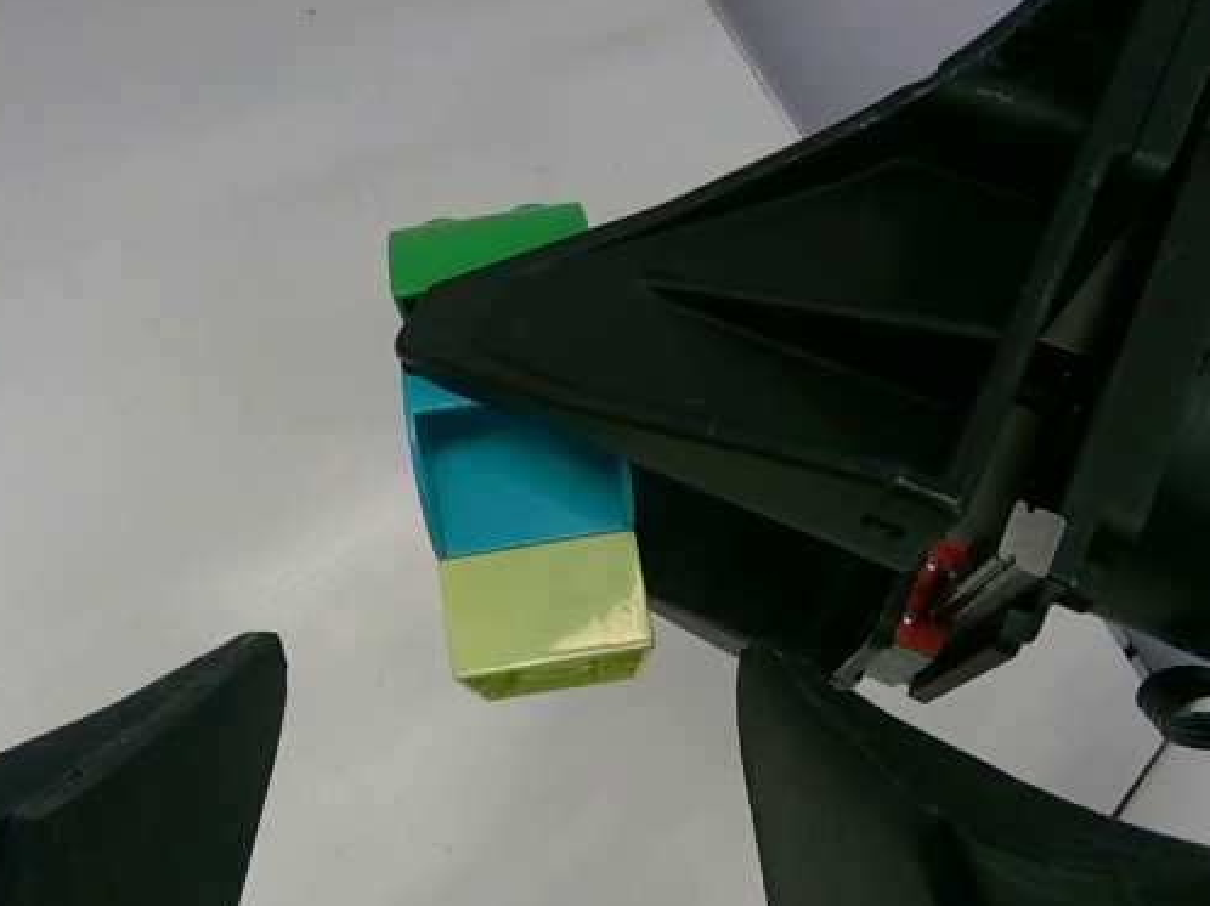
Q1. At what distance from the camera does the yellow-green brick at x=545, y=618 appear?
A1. 14.4 cm.

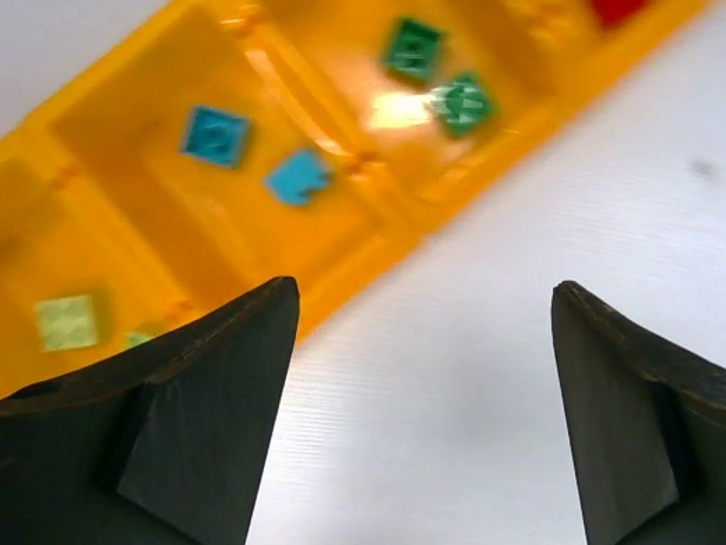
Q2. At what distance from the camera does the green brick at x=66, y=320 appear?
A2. 32.9 cm.

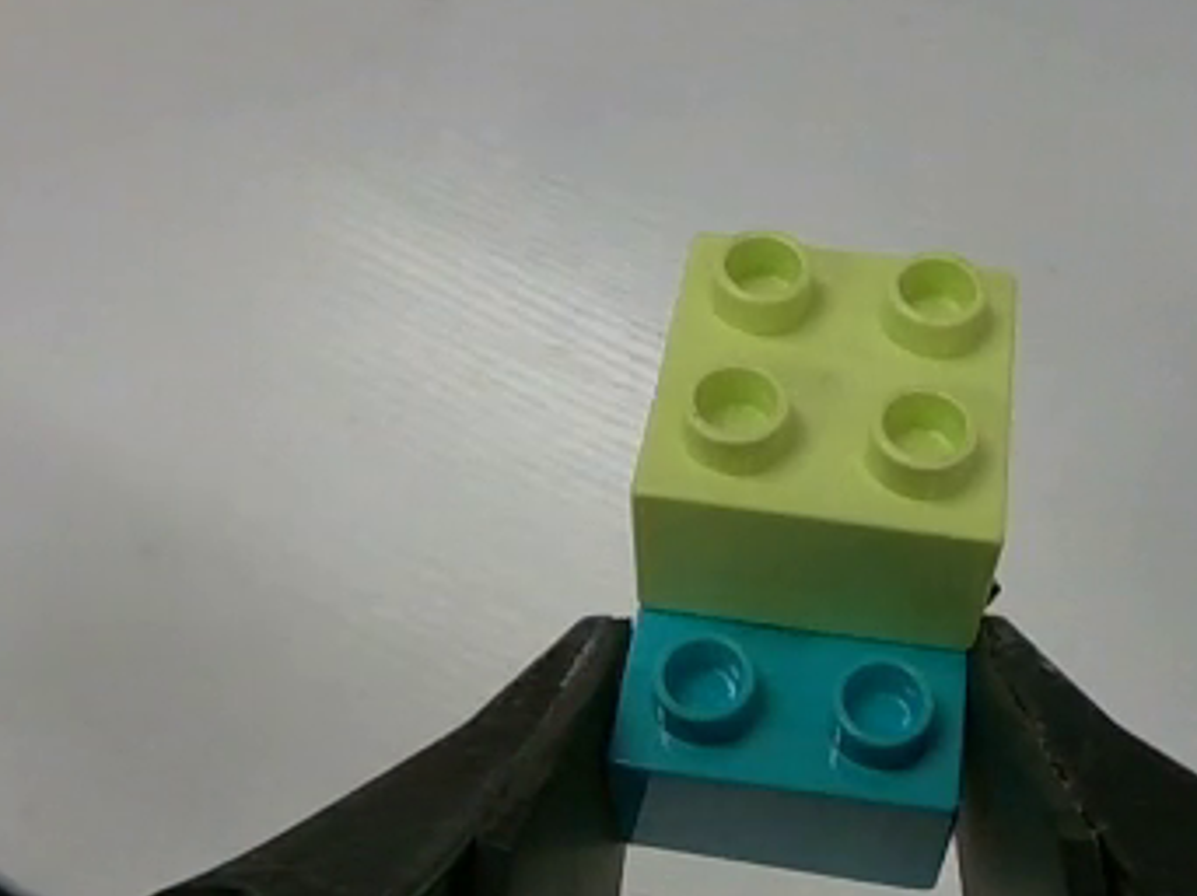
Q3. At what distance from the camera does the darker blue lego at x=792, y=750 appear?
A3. 12.2 cm.

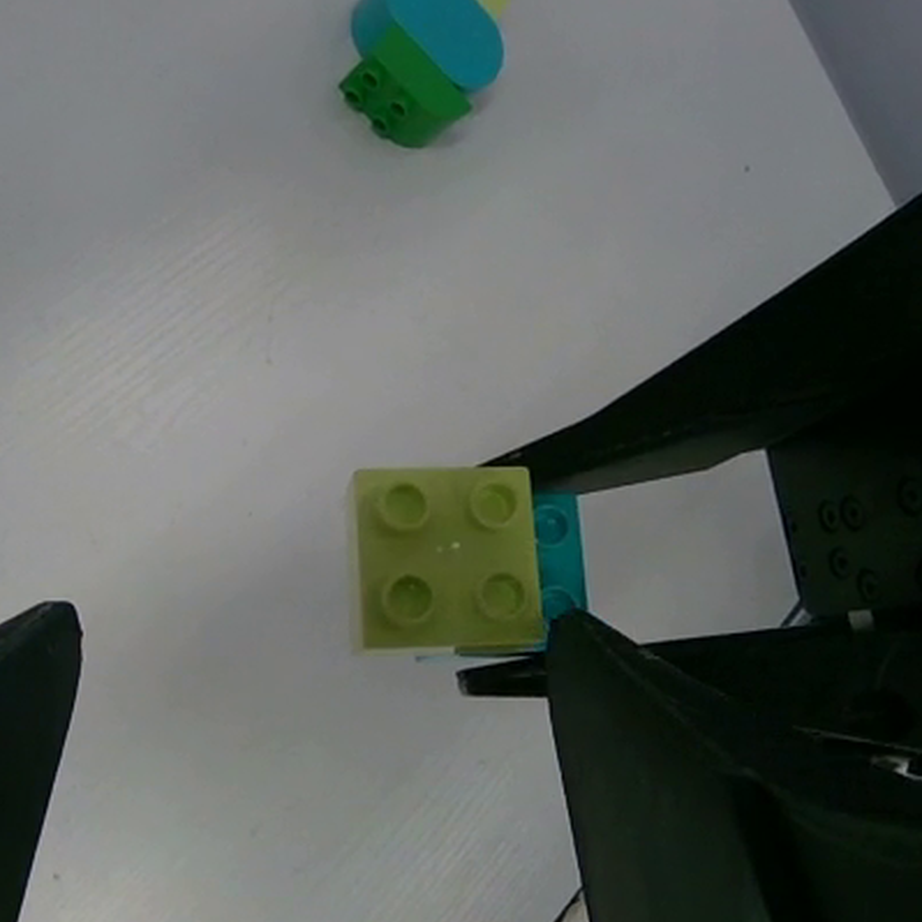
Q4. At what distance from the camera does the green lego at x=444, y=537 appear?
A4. 15.5 cm.

